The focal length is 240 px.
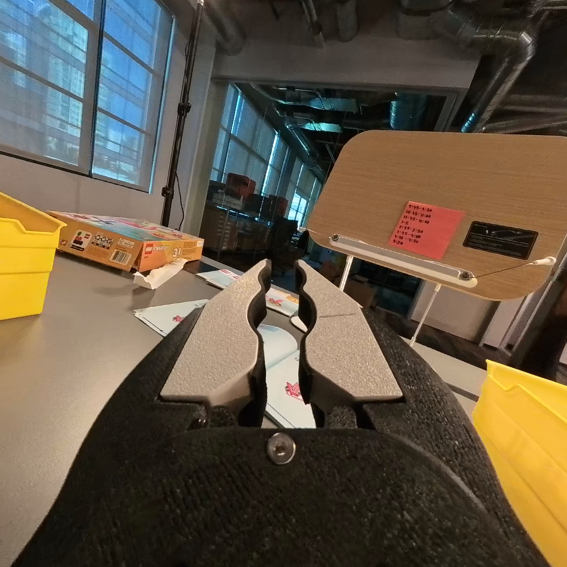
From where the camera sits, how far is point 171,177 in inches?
36.63

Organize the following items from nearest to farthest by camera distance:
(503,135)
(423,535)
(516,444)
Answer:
(423,535) → (516,444) → (503,135)

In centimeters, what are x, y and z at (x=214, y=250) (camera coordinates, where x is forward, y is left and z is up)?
(404.2, 117.2, 55.4)

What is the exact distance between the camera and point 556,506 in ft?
0.44

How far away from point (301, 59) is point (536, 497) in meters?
3.62

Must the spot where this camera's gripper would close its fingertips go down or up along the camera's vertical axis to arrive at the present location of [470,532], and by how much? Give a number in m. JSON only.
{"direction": "down", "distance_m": 0.055}

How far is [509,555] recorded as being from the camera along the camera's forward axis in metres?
0.04

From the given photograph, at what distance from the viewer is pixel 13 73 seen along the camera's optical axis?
1.97 m

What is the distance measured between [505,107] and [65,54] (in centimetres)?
436.8

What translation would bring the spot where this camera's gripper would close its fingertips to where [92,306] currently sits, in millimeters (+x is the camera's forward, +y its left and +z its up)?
(147, 241, -42)

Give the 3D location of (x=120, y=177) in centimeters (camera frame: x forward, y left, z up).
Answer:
(292.3, 200.8, 130.8)

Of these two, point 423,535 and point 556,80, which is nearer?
point 423,535

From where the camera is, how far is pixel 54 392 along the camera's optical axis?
0.18m

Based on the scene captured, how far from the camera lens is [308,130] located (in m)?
4.86

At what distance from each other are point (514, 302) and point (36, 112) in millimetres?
5709

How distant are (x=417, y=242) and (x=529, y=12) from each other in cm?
290.8

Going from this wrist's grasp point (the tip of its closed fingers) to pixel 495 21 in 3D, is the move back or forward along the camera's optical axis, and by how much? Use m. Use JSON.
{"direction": "forward", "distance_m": 1.694}

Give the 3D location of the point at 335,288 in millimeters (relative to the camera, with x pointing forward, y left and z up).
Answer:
(108, -23, -2)

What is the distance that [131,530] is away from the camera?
40 mm

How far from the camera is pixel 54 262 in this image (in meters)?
0.39

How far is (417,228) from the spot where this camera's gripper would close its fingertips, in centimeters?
30.8

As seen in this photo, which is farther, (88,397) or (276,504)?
(88,397)

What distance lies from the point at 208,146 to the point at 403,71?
2514 mm

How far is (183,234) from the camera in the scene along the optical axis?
642mm

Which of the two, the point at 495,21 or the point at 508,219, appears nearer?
the point at 508,219

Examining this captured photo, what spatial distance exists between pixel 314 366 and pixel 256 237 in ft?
15.98

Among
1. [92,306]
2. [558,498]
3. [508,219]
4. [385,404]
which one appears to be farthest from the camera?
[508,219]
